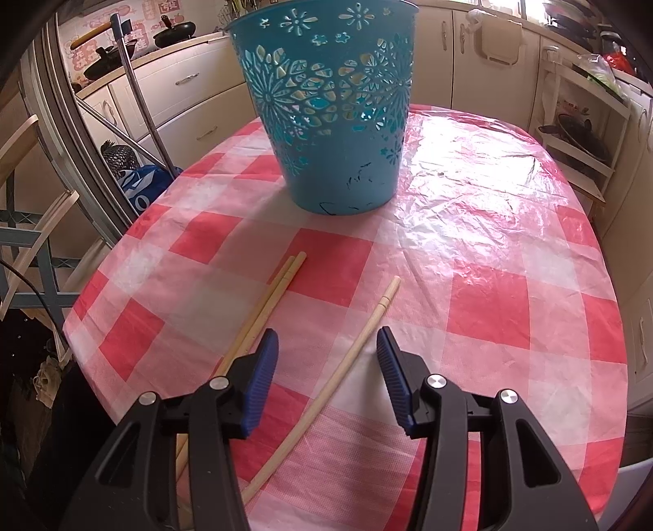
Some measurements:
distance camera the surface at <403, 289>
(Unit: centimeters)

Somewhere near 14.5 centimeters.

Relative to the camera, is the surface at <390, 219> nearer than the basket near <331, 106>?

No

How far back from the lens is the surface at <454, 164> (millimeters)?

It's about 225 millimeters away.

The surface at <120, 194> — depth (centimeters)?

Looks like 41.7 centimeters.

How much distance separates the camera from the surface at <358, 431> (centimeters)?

It's about 9.8 centimeters away.

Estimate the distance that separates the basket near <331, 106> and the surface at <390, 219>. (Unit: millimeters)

Approximately 95 millimeters.

